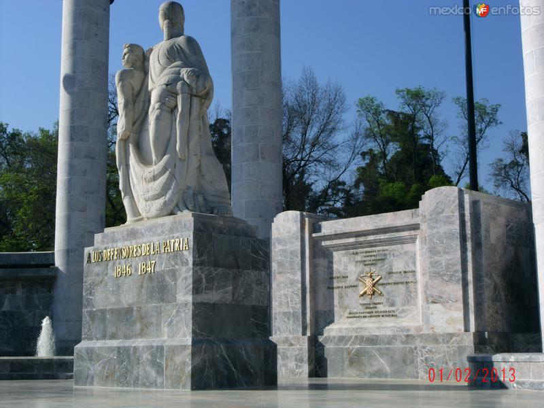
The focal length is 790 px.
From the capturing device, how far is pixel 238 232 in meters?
13.2

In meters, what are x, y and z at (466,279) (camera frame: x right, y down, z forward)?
(3.77, 1.45, 15.20)

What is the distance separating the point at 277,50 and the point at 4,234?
2612 centimetres

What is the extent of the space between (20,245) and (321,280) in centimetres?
2782

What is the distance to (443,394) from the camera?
10625 mm

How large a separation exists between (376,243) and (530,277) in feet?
10.7

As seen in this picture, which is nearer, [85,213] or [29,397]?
[29,397]

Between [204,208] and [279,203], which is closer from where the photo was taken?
[204,208]

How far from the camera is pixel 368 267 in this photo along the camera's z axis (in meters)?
17.2

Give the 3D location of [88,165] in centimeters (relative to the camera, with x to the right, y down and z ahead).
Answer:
(-596, -125, 2553)

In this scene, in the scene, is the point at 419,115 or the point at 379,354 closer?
the point at 379,354

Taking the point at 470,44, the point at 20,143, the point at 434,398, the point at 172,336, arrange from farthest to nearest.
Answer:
the point at 20,143 > the point at 470,44 > the point at 172,336 > the point at 434,398

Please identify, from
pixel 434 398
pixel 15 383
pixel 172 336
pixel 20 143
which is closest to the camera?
pixel 434 398

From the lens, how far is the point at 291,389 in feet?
39.3

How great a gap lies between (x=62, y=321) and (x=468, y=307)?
557 inches

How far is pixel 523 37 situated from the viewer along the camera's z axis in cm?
1408

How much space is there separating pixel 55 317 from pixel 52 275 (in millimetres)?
1334

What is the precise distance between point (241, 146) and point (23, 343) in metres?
9.02

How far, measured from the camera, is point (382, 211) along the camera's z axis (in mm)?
39906

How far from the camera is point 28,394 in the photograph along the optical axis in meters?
11.5

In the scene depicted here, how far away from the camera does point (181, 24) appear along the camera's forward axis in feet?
46.8

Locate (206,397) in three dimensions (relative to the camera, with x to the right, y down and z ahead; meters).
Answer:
(-0.85, 2.51, 10.20)

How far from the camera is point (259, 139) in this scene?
955 inches
